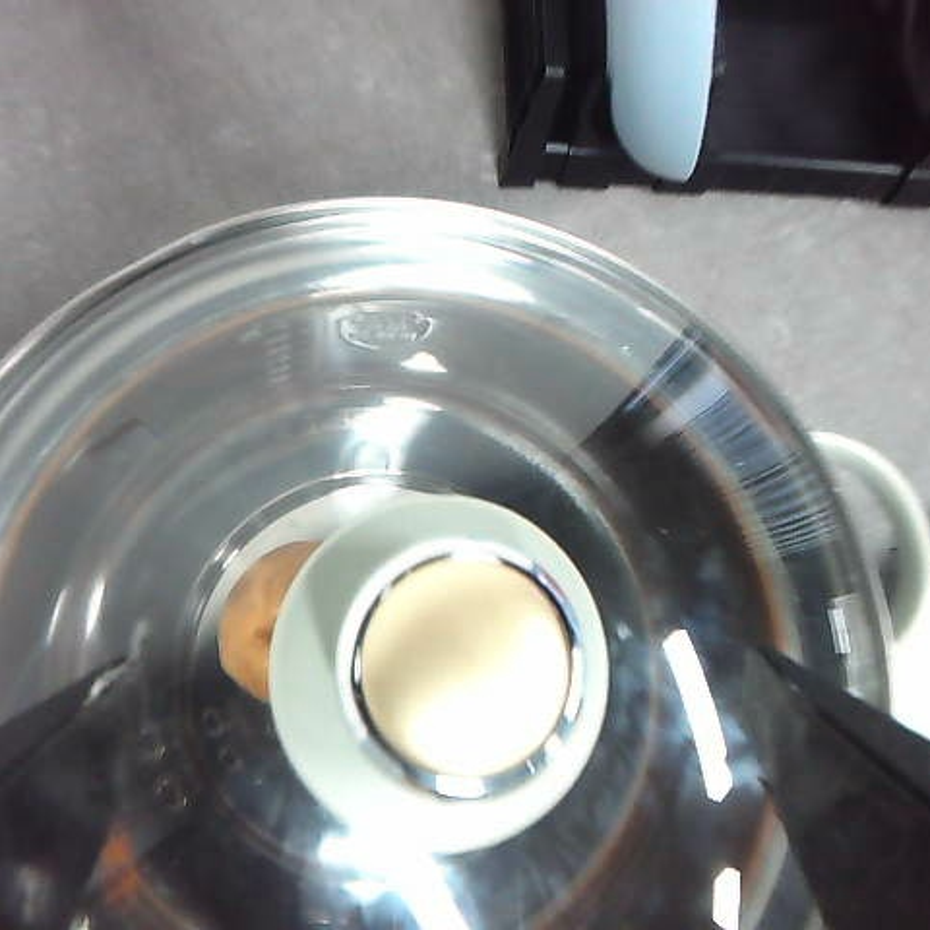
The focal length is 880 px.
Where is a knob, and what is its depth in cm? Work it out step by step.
Position in the image: (440, 671)
Opposite edges: (401, 754), (530, 579)
Size in pixels = √((530 - 401)² + (754 - 579)²) = 217 px
Actual size ≈ 3.9 cm
Distance from the camera = focal length × actual size / size in pixels = 880 × 3.9 / 217 = 15.8 cm
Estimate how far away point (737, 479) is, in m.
0.25
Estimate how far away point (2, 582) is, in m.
0.21
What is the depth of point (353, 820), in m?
0.18
